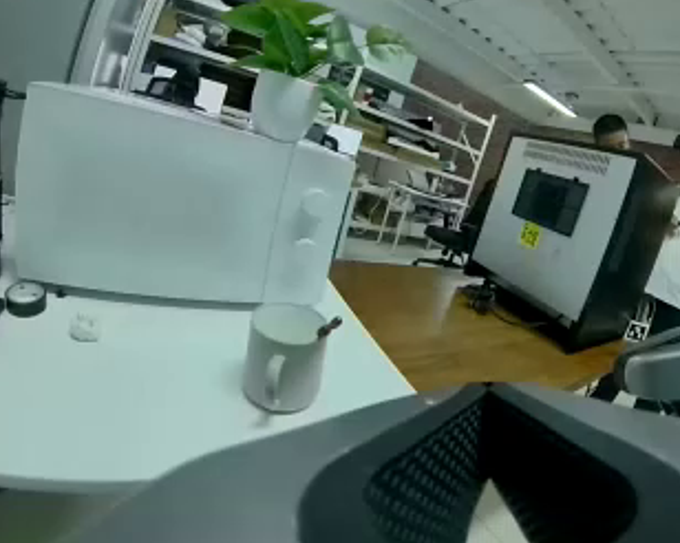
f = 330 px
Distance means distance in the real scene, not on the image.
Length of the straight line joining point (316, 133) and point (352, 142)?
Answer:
72.0 cm
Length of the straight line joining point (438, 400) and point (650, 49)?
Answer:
389.9 cm
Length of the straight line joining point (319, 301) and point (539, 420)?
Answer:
50.5 cm
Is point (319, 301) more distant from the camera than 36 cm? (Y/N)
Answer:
Y
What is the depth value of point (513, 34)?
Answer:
285.4 cm
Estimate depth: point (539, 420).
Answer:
7.7 cm
